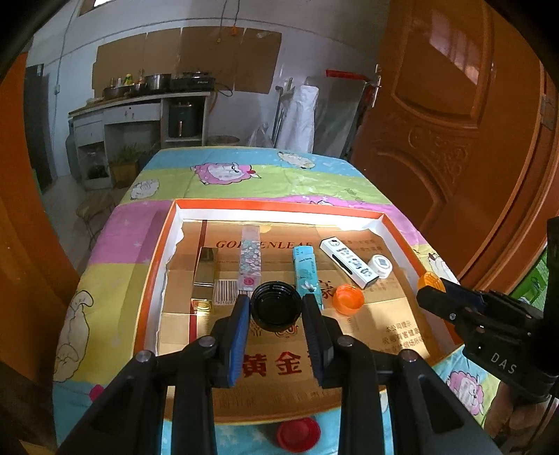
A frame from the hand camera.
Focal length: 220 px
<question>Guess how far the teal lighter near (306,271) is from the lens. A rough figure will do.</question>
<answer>roughly 21 cm</answer>
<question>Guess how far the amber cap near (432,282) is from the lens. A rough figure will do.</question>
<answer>roughly 15 cm</answer>
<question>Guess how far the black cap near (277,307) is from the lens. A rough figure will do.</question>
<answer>roughly 12 cm</answer>
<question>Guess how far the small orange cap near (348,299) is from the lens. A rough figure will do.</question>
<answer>roughly 19 cm</answer>
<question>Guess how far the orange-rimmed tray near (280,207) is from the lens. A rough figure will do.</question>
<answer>roughly 27 cm</answer>
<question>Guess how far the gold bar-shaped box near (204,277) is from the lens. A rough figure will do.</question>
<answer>roughly 17 cm</answer>
